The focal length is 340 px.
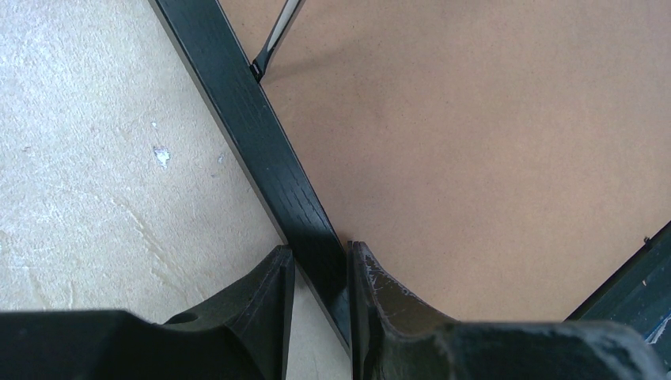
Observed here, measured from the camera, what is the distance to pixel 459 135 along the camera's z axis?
16.5 cm

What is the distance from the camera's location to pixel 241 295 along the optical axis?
3.42 inches

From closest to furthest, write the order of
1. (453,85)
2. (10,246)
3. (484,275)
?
(10,246)
(453,85)
(484,275)

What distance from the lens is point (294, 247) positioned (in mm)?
141

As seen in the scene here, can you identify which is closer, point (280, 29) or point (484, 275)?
point (280, 29)

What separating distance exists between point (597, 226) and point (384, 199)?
16.7cm

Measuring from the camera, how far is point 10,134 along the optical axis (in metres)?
0.12

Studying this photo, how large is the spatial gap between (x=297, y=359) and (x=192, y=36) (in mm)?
151

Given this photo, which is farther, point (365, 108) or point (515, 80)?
point (515, 80)

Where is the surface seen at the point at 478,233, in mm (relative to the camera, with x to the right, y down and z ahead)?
(72, 21, 177)

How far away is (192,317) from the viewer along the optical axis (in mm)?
70

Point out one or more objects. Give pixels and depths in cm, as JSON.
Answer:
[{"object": "rail", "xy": [262, 134], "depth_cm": 12.8}]

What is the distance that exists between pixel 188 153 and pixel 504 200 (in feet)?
0.52

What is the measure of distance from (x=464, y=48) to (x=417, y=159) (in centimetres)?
5.9

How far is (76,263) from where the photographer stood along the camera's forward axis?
0.428 ft

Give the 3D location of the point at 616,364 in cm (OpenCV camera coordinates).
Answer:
(2.5, 1.5, 3.0)

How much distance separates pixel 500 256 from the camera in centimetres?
18.6

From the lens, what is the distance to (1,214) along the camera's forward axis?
12.0 cm
